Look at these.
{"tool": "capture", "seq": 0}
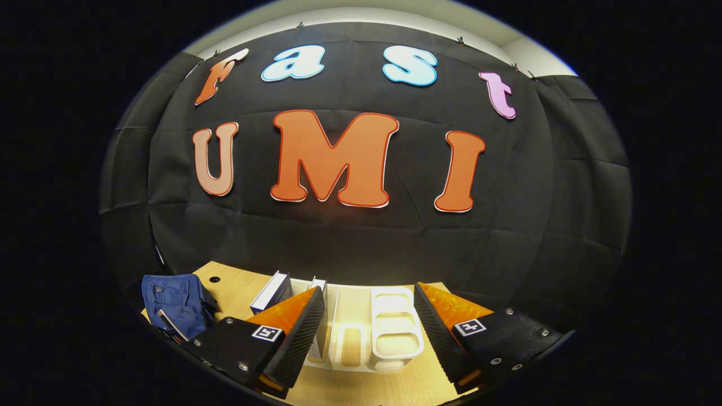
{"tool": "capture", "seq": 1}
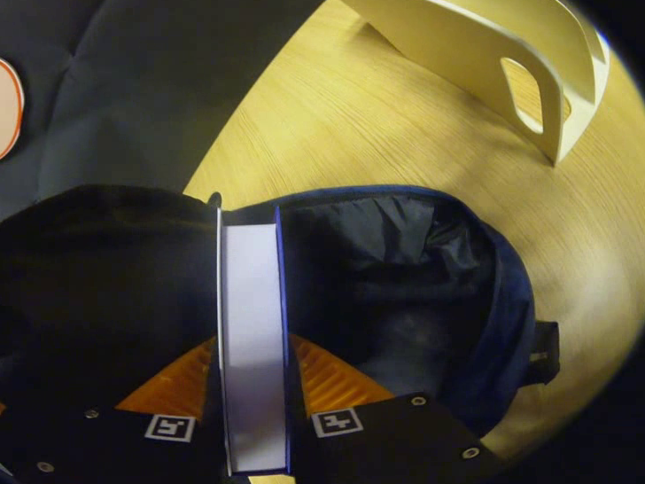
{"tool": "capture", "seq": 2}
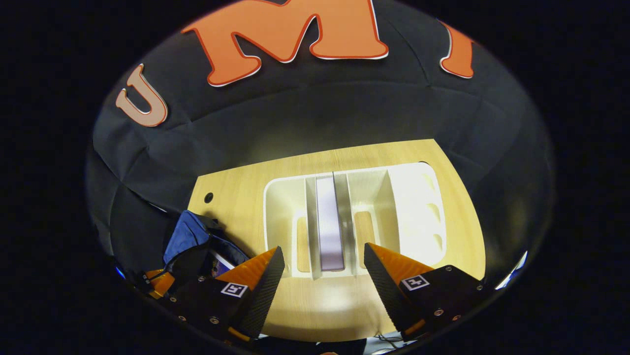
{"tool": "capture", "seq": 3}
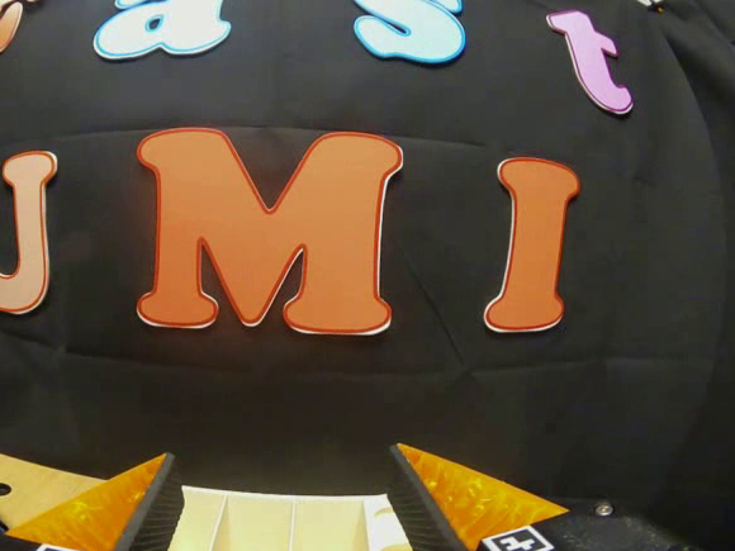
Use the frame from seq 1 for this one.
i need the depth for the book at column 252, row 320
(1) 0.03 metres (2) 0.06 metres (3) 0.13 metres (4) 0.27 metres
(3)
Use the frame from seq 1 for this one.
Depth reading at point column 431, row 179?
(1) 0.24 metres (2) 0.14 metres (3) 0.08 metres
(1)
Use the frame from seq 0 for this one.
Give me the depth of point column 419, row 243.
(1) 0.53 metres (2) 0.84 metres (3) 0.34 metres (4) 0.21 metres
(1)
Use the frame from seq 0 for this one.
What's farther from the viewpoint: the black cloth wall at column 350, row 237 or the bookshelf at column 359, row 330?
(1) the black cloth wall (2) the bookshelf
(1)
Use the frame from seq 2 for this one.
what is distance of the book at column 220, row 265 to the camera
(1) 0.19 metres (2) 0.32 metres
(2)
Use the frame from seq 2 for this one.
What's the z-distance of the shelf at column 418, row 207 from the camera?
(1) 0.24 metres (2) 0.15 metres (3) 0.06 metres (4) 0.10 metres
(1)
